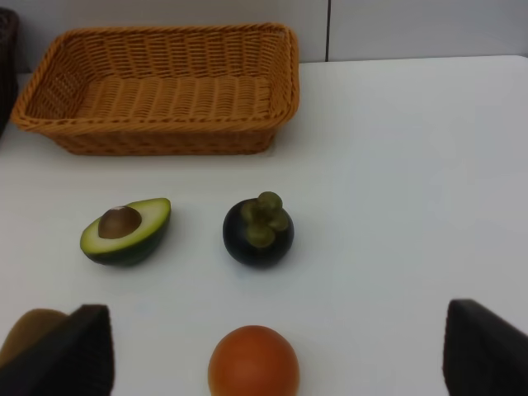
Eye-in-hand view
The end effector reaches the orange fruit near 252,365 with its fingertips after moving 0.011 meters left, 0.153 meters down and 0.166 meters forward.
For the fingertips to be even with the kiwi near 25,328, the arm must advance 0.207 meters.
Lining my fingers up with the kiwi near 25,328 takes a sideways move of 0.177 meters left.
